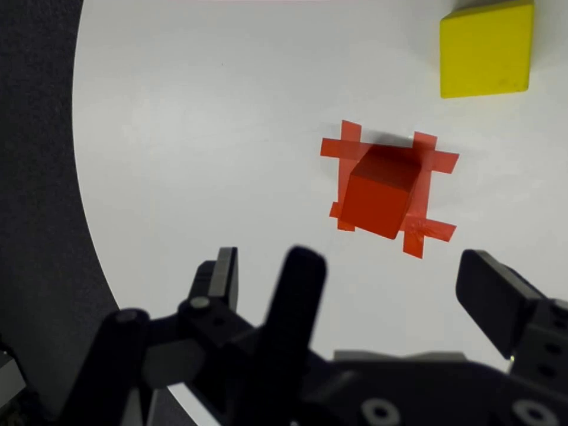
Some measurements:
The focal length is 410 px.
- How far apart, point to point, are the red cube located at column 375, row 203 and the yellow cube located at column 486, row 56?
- around 12.6 centimeters
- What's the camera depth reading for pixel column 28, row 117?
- around 189.6 centimeters
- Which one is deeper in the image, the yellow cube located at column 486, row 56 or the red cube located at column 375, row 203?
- the red cube
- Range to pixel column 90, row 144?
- around 54.9 centimeters
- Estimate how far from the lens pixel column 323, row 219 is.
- around 43.2 centimeters
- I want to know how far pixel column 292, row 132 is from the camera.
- around 39.9 centimeters
